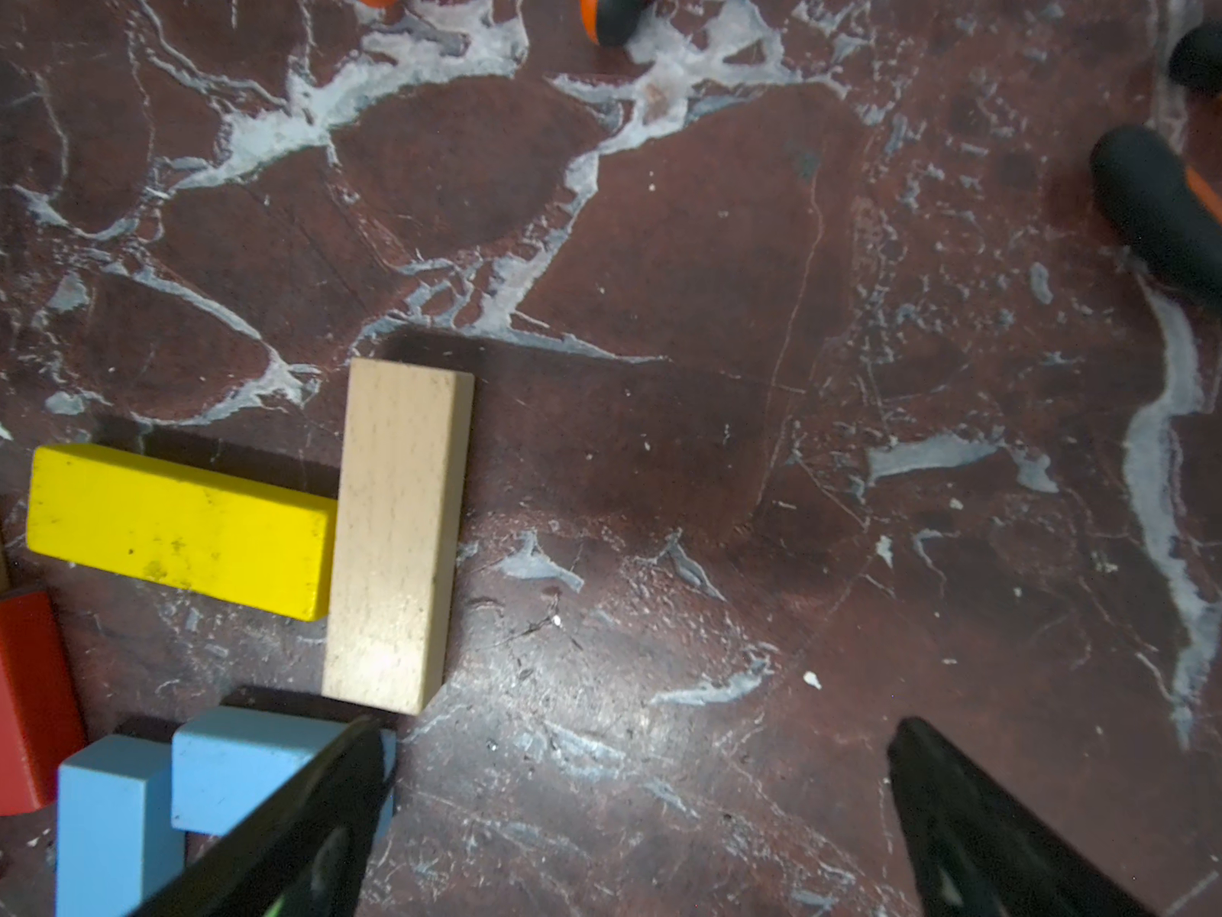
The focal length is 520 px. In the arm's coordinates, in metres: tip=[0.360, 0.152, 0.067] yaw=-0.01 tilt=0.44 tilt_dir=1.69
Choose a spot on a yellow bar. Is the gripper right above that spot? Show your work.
Yellow bar: pixel (154, 520)
Where the gripper would land: (648, 630)
Offset right in the image ≈ -0.140 m
Offset up in the image ≈ 0.030 m
Image right, in the arm's axes = (cos(yaw), sin(yaw)) = (cos(-0.01), sin(-0.01)) = (1.000, -0.010)
Image up, in the arm's axes = (-sin(yaw), cos(yaw)) = (0.010, 1.000)
Move = offset right × image right + offset up × image up = -0.140 × (1.000, -0.010) + 0.030 × (0.010, 1.000) = (-0.140, 0.031) m
Goal = tip + move = (0.360, 0.152) + (-0.140, 0.031) = (0.220, 0.183) m
Length of the move = √((-0.140)² + 0.031²) = 0.143 m
Lined up (within 0.02 m)? 0.143 ≥ 0.02, so no
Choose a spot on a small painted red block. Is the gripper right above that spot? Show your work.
Small painted red block: pixel (37, 720)
Where the gripper would land: (648, 630)
Offset right in the image ≈ -0.190 m
Offset up in the image ≈ -0.032 m
Image right, in the arm's axes = (cos(yaw), sin(yaw)) = (cos(-0.01), sin(-0.01)) = (1.000, -0.010)
Image up, in the arm's axes = (-sin(yaw), cos(yaw)) = (0.010, 1.000)
Move = offset right × image right + offset up × image up = -0.190 × (1.000, -0.010) + (-0.032) × (0.010, 1.000) = (-0.190, -0.030) m
Goal = tip + move = (0.360, 0.152) + (-0.190, -0.030) = (0.170, 0.122) m
Length of the move = √((-0.190)² + (-0.030)²) = 0.192 m
Lined up (within 0.02 m)? 0.192 ≥ 0.02, so no
